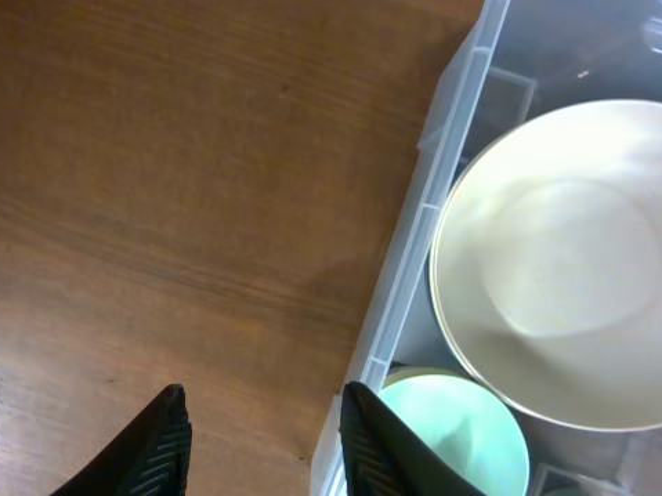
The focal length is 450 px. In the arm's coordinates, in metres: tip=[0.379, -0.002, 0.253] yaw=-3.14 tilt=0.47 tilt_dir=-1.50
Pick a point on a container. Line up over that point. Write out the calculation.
Container: pixel (629, 62)
Where the gripper would land: (280, 293)
Offset right in the picture ≈ 0.221 m
Offset up in the picture ≈ 0.157 m
Picture right, in the arm's axes = (cos(yaw), sin(yaw)) = (cos(-3.14), sin(-3.14)) = (-1.000, -0.002)
Picture up, in the arm's axes = (-sin(yaw), cos(yaw)) = (0.002, -1.000)
Move = offset right · picture right + offset up · picture up = 0.221 · (-1.000, -0.002) + 0.157 · (0.002, -1.000) = (-0.221, -0.157) m
Target = tip + move = (0.379, -0.002) + (-0.221, -0.157) = (0.158, -0.159) m
Length of the move = √((-0.221)² + (-0.157)²) = 0.271 m
Lined up to begin with (within 0.02 m)? 0.271 ≥ 0.02, so no
